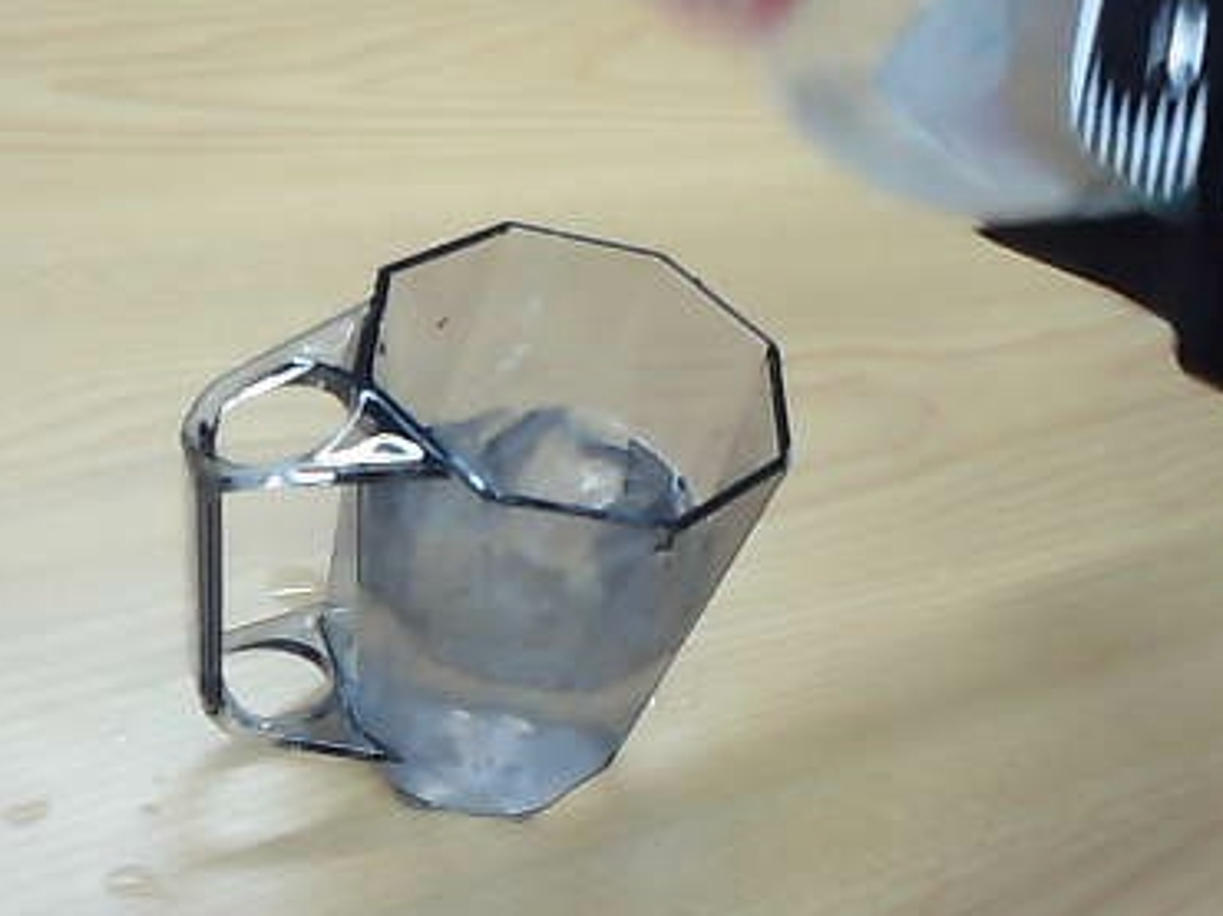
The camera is 27.7 cm above the work surface.
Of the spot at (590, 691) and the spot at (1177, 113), the spot at (1177, 113) is higher.
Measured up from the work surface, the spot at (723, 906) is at 0.0 cm.
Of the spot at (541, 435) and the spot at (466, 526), the spot at (541, 435) is lower.
